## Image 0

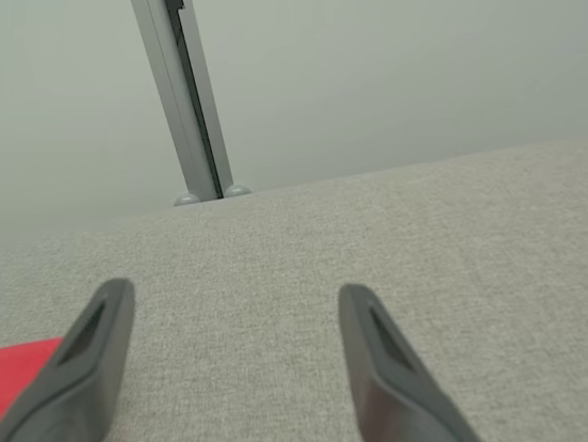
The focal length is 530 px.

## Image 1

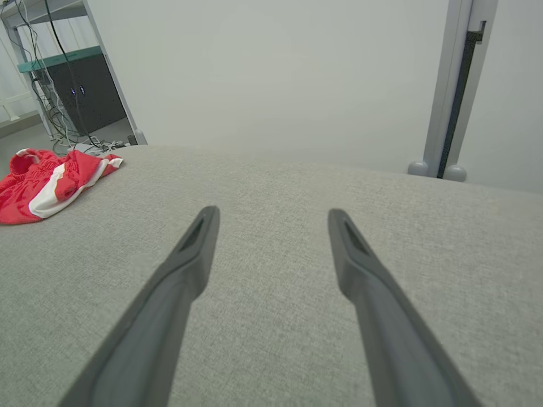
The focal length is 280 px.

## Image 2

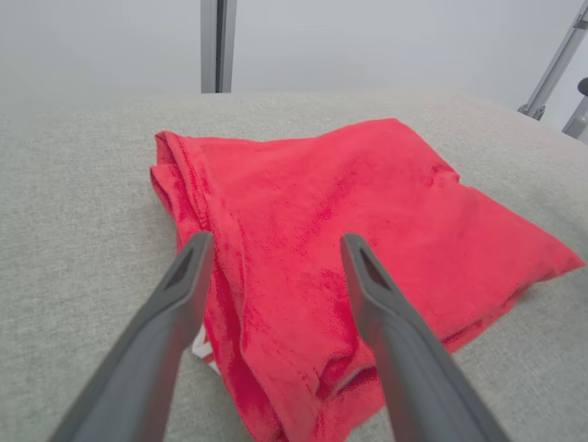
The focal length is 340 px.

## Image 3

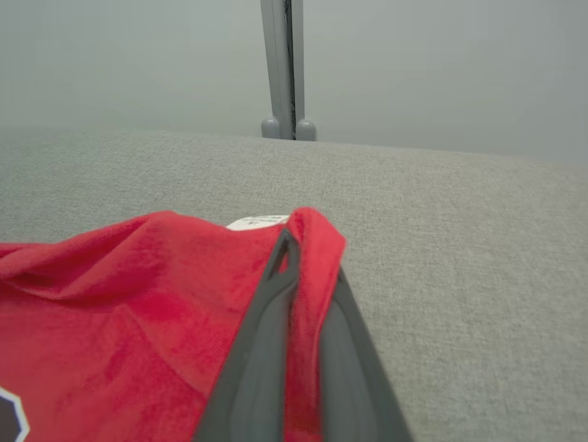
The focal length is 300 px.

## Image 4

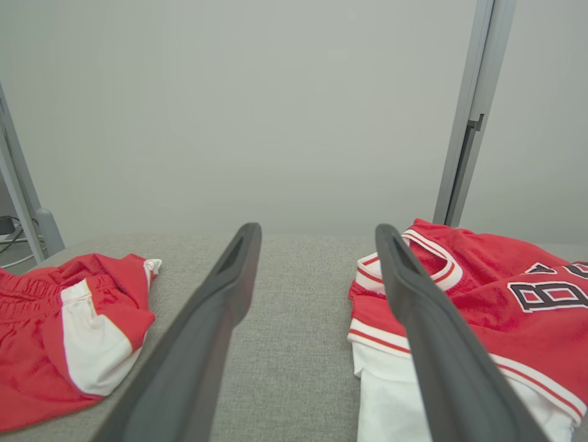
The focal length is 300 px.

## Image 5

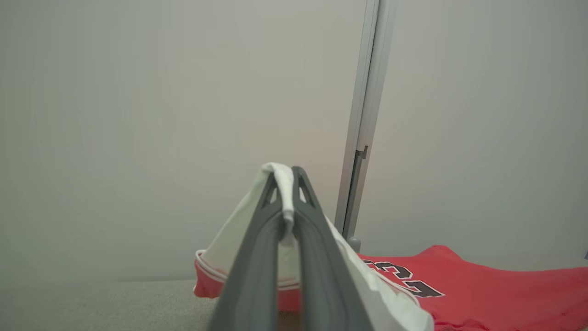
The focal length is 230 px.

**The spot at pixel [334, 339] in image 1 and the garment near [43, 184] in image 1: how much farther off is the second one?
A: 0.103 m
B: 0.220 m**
B

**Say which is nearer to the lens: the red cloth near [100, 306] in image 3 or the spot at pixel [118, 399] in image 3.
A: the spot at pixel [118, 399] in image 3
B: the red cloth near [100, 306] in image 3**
A

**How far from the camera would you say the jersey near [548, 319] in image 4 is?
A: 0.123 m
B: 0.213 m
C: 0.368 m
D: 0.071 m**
B

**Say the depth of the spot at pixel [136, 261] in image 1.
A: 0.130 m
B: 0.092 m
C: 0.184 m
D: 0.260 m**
D

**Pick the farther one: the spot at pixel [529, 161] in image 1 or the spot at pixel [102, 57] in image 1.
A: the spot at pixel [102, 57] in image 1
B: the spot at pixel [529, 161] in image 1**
A

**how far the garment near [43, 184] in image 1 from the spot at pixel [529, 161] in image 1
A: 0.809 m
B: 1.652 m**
A

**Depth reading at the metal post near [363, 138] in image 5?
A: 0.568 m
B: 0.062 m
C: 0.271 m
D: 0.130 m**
A

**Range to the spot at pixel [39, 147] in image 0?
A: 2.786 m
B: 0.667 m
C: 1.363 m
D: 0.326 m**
B

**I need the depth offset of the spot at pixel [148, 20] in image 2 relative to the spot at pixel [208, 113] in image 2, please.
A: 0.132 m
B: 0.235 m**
B

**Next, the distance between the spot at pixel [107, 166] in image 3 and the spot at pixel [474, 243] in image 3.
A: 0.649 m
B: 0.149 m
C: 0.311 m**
C

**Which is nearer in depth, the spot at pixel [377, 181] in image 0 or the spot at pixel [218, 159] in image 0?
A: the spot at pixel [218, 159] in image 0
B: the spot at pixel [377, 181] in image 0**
B

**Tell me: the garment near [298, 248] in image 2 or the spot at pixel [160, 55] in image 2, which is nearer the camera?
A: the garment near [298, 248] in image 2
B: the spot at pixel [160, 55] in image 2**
A

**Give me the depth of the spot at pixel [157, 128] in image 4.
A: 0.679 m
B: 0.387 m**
A

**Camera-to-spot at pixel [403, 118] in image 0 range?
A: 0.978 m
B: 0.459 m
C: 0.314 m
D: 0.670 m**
D

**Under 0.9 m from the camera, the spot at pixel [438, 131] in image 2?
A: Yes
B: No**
A

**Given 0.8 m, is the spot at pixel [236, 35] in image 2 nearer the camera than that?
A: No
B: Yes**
B

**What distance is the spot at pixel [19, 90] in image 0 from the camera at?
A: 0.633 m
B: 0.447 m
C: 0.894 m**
A

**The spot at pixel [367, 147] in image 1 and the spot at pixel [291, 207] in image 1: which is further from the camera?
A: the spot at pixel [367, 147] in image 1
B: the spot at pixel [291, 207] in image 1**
A

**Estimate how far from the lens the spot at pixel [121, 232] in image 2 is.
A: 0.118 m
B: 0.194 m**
B

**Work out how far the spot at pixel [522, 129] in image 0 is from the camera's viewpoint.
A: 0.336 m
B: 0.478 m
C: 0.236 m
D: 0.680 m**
D

